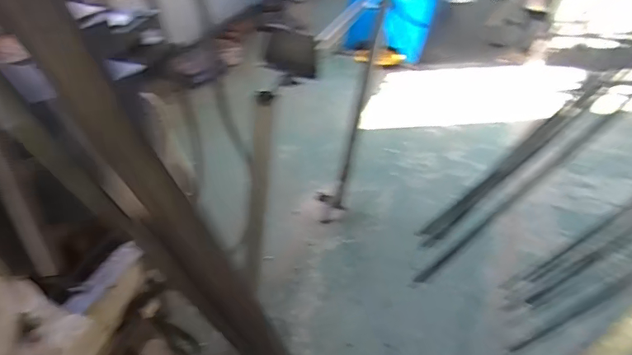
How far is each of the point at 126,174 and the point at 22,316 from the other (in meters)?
0.574

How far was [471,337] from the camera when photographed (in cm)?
179.2

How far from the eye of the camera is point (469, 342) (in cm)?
178.8

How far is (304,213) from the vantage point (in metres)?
2.252

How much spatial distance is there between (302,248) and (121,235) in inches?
37.87

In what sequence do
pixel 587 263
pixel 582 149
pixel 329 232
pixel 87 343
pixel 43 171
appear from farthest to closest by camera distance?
pixel 582 149, pixel 329 232, pixel 587 263, pixel 43 171, pixel 87 343

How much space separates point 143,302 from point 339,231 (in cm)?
117.4

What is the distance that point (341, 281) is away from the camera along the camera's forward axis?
203.1cm

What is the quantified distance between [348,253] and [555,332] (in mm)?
839

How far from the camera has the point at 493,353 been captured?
1.762 m

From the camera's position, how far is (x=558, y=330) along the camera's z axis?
1.770 meters

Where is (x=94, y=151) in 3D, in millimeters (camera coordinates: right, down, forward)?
(-611, -72, 1244)

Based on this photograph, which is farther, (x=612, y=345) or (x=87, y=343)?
(x=87, y=343)

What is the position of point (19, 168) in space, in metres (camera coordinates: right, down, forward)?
(-0.732, -0.025, 1.086)

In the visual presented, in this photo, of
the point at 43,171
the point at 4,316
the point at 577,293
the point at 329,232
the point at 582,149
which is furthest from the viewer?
the point at 582,149

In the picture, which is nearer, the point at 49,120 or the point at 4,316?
the point at 4,316

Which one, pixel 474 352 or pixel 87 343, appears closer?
pixel 87 343

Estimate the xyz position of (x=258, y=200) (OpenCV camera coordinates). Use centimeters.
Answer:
(-14.8, 5.9, 117.4)

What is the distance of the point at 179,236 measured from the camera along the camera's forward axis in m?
1.438

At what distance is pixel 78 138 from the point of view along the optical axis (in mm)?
1219

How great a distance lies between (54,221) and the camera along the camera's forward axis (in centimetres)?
113.7

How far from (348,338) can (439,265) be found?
43.9 centimetres

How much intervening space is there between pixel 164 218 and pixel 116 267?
32.1 cm
